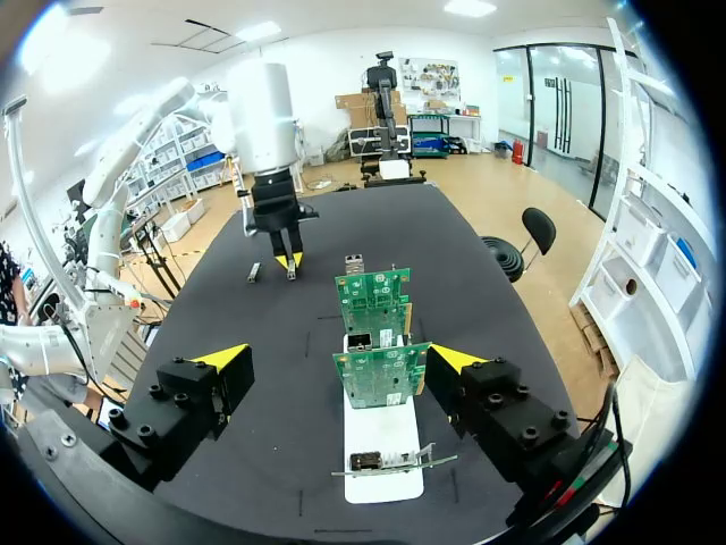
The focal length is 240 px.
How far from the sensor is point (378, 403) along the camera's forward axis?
0.209 m

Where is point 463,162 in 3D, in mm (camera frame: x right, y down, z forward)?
(1774, -1564, 3139)

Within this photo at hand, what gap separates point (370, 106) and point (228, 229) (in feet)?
9.856

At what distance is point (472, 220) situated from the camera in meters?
1.885

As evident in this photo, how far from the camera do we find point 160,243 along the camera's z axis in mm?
2392

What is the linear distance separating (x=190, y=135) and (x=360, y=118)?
301.6 cm

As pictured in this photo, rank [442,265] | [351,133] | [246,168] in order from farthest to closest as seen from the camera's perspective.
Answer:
[351,133] > [442,265] > [246,168]

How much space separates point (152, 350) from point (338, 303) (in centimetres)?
38.0

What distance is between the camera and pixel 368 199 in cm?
66.4

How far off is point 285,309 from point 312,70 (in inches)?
147.22

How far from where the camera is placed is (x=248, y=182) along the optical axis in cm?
332.2

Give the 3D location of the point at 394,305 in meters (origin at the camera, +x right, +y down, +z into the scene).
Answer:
(0.045, 0.040, 0.228)

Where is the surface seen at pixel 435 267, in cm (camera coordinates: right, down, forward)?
(15.8, 0.5, 41.4)

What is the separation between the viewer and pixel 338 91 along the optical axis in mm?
2890

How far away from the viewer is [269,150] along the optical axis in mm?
314

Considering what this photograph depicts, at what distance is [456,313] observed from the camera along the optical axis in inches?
12.89

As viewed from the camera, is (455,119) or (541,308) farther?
(455,119)

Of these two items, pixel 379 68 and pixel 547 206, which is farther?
pixel 547 206

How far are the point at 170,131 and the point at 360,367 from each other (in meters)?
4.935

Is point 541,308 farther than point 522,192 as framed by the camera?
No

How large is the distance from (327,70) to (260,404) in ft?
12.766

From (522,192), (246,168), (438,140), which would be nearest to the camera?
(246,168)

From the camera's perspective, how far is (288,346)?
325mm
